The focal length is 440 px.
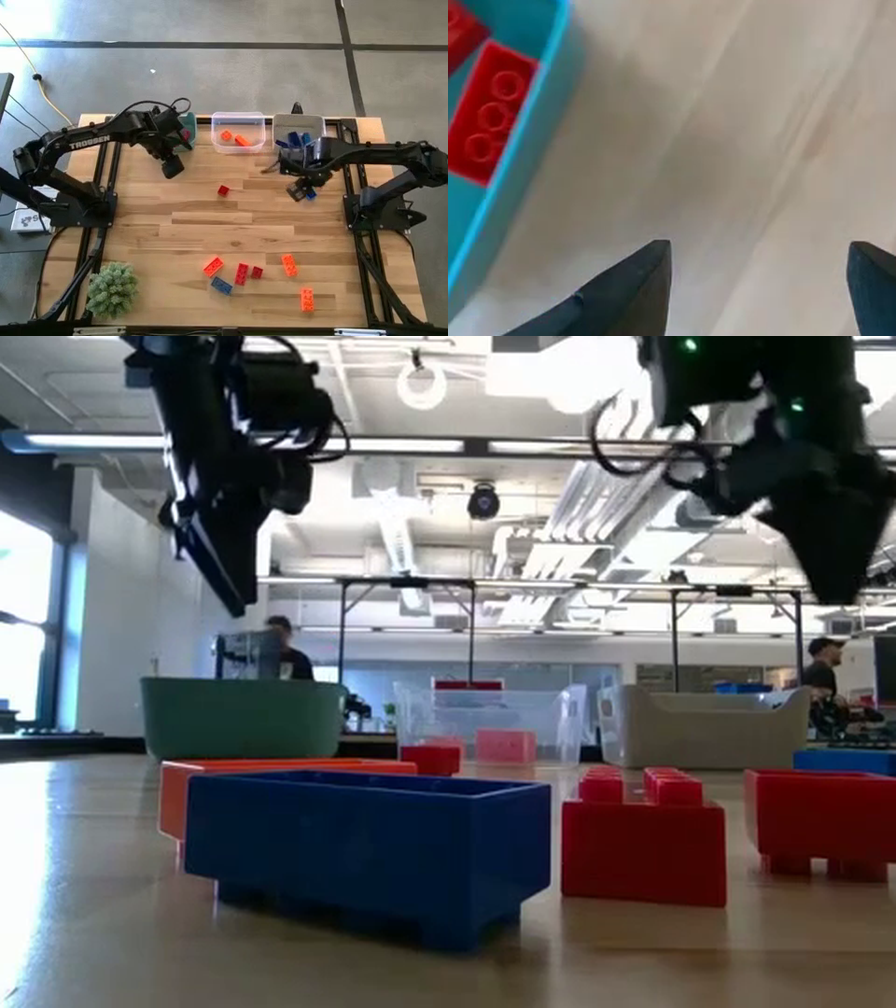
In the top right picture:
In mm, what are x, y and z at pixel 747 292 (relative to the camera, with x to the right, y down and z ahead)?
(42, 68, 236)

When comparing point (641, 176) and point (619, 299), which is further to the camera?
point (641, 176)

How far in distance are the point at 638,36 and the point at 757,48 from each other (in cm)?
6.3

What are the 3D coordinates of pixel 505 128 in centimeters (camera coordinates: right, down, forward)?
(-7.8, -1.9, 22.1)

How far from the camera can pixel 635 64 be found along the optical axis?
0.238 m

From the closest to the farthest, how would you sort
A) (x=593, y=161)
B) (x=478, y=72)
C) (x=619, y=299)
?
(x=619, y=299)
(x=478, y=72)
(x=593, y=161)

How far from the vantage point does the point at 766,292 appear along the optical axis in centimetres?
23.5

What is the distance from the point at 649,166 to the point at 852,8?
13.8cm

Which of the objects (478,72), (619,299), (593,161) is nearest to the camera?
(619,299)

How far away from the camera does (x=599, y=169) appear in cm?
24.0

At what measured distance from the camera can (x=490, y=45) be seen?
8.54 inches

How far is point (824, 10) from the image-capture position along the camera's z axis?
0.230m

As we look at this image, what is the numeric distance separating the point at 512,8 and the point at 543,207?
0.104 m

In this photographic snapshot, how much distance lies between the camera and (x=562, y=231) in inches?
9.51

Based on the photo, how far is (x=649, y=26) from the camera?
237 millimetres

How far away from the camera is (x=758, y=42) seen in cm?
23.3

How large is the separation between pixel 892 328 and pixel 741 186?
15.8 cm

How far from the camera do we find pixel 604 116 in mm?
239

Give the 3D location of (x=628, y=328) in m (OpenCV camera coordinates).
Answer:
(-0.007, 0.026, 0.072)

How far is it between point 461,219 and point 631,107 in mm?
108

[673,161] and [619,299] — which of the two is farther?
[673,161]

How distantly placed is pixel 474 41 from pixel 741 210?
16.1cm

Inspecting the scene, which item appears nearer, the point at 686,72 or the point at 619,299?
the point at 619,299
